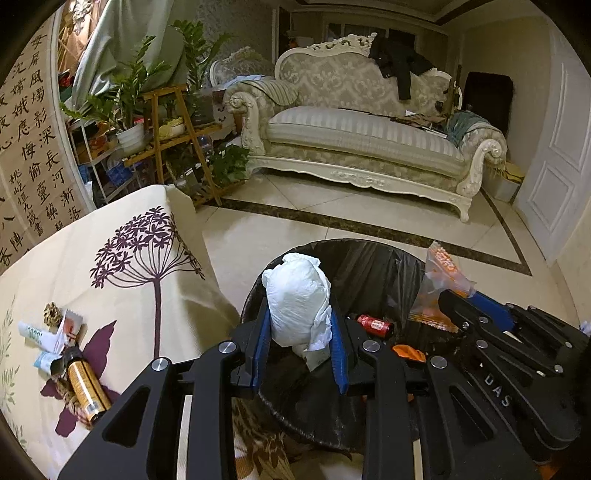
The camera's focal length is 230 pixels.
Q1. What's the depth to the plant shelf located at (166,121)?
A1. 85.5 cm

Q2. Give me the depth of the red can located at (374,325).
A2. 28.0 cm

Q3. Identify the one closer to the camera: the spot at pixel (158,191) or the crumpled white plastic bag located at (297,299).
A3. the crumpled white plastic bag located at (297,299)

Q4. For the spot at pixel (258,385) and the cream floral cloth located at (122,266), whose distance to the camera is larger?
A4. the cream floral cloth located at (122,266)

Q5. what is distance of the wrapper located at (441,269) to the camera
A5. 14.8 cm

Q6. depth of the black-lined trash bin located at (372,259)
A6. 31.8 cm

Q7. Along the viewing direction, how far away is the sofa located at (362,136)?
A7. 114.7 cm

